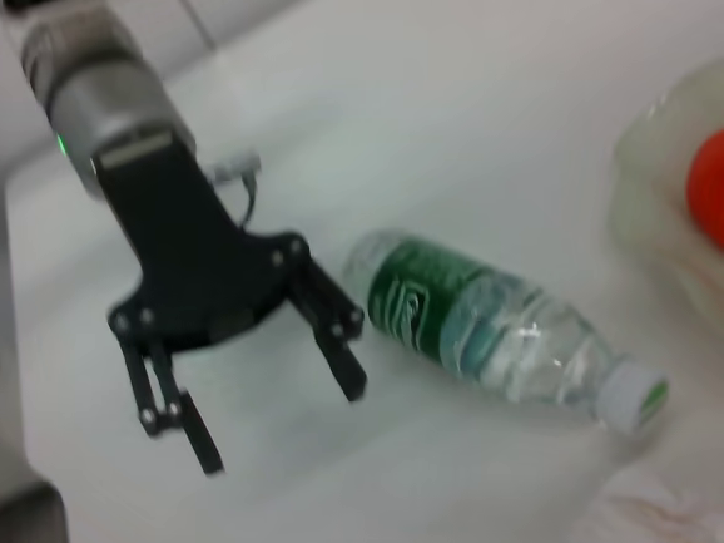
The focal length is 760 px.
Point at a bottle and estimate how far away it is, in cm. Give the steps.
Position in the image: (486, 332)
Edge pixels: (348, 260), (659, 407)
Size in pixels = √((659 - 348)² + (407 - 260)²) = 344 px
Real size ≈ 17.9 cm
Distance = focal length · real size / size in pixels = 760 · 17.9 / 344 = 39.5 cm
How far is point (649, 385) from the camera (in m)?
0.325
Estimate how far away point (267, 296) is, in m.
0.310
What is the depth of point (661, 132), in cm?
40.9
